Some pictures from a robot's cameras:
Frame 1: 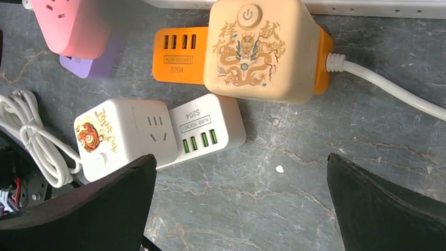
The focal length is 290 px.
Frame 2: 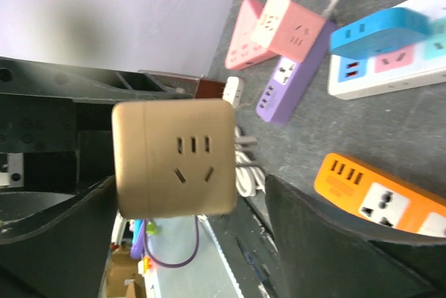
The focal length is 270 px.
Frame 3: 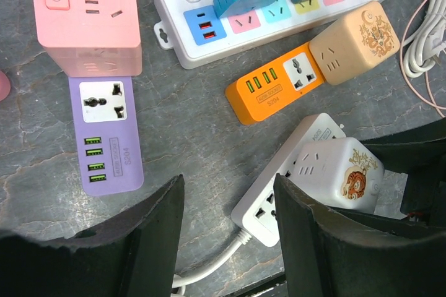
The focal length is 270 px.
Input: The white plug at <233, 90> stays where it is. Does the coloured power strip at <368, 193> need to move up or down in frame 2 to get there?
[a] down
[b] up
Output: [b]
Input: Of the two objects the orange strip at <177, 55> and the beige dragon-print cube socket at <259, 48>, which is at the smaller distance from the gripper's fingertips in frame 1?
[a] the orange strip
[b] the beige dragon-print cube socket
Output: [b]
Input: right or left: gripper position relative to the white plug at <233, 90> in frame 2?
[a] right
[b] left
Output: [b]
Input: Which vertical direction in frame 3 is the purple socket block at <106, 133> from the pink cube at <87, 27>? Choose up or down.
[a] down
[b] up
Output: [a]
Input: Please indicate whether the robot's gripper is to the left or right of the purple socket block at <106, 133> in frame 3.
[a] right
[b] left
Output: [a]
